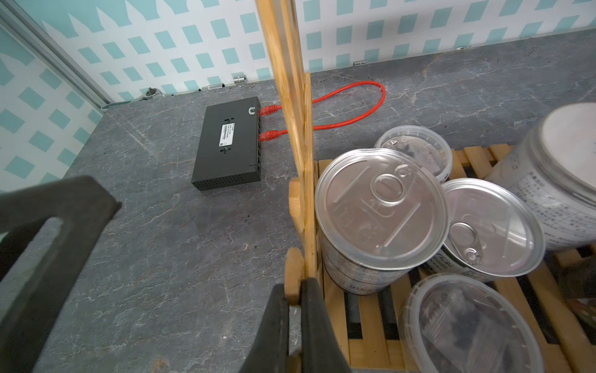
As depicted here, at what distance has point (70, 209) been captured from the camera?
73mm

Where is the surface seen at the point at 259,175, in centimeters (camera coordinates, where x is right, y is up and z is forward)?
(-5.2, 0.7, 31.5)

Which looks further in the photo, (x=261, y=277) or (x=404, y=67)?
(x=404, y=67)

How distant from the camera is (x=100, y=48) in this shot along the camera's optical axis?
0.436m

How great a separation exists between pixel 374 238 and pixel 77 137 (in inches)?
26.11

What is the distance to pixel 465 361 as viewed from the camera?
0.132 meters

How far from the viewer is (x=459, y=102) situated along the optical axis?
337 mm

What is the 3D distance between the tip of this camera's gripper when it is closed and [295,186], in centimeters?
5.0

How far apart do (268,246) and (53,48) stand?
58.8 centimetres

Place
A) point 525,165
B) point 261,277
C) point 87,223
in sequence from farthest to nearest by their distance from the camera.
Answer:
point 261,277, point 525,165, point 87,223

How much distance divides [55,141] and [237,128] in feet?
1.376

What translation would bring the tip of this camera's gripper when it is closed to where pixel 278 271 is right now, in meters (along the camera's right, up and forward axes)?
(-0.019, -0.051, 0.156)

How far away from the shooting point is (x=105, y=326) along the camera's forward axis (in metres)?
0.251

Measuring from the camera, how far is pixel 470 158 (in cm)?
27.0

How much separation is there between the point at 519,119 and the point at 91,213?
1.549 feet

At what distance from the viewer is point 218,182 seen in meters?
0.316

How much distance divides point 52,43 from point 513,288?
0.811 metres

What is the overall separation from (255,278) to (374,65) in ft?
1.386

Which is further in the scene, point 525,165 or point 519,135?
point 519,135

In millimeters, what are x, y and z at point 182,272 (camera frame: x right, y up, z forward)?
(-143, -110, 270)

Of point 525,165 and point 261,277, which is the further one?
point 261,277

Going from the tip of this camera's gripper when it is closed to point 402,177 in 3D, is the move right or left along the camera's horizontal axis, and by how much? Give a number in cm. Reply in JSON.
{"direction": "right", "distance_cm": 7.1}

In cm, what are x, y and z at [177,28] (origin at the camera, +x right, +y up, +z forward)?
(-23.0, 28.0, 41.2)

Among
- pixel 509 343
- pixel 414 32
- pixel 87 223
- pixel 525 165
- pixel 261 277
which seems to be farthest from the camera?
pixel 414 32

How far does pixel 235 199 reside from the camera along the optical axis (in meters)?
0.313

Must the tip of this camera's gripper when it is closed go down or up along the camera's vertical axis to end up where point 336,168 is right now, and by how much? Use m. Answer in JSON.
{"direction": "up", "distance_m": 0.059}

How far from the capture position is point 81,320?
0.259m
